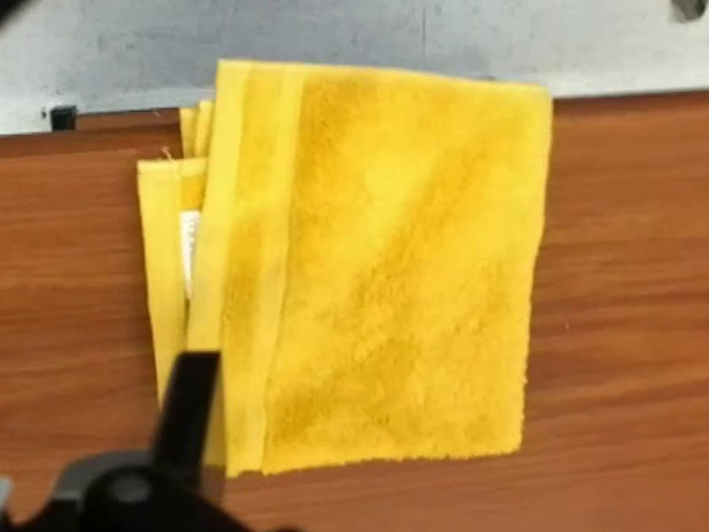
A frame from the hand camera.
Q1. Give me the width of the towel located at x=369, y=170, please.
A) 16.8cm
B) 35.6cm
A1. A)

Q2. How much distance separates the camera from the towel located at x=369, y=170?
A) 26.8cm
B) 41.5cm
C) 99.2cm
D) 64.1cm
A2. B)

